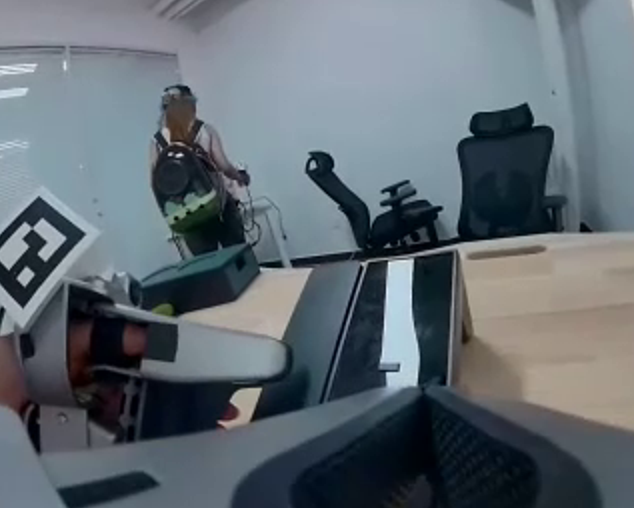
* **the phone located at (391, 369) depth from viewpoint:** 0.5 ft
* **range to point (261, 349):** 0.6 ft
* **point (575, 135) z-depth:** 3.7 ft
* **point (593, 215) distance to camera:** 4.5 ft
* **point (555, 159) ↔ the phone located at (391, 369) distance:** 6.2 ft
